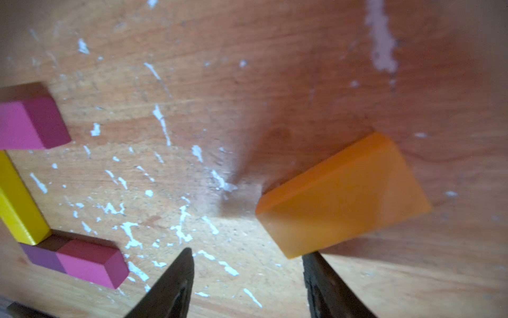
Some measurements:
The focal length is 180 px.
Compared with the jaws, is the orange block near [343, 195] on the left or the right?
I'd say right.
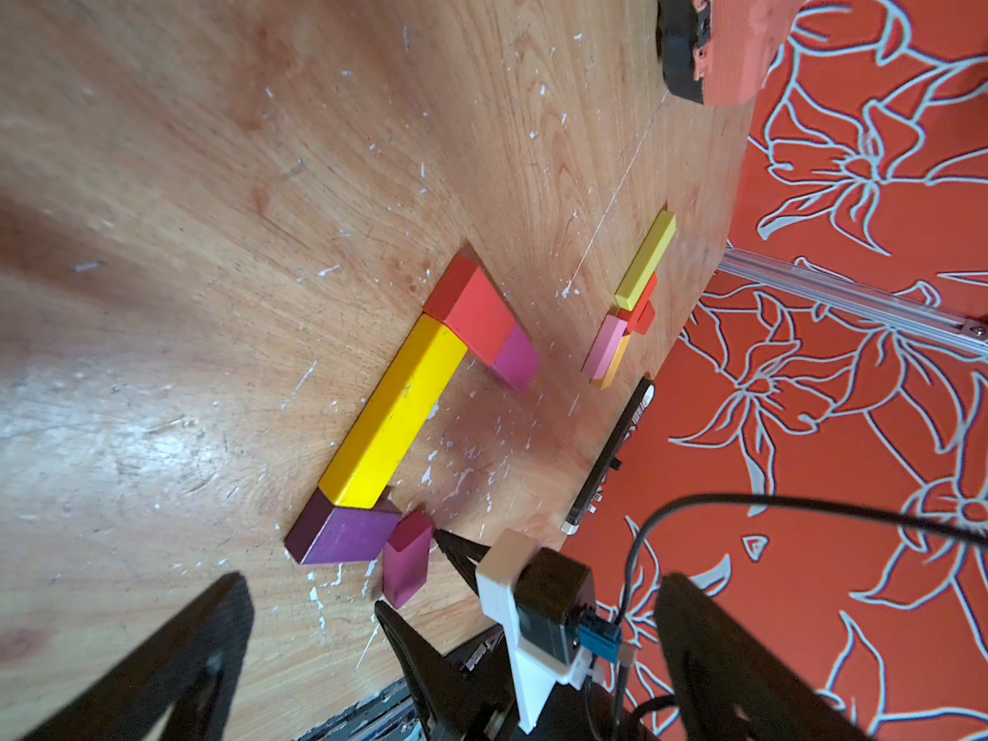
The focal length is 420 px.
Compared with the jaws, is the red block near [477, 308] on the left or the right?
I'd say right.
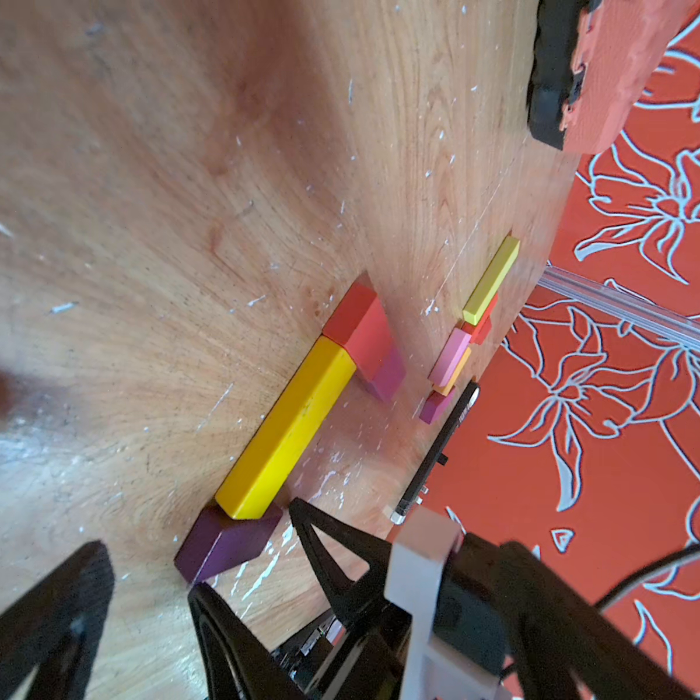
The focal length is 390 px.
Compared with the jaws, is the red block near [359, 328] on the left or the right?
I'd say right.
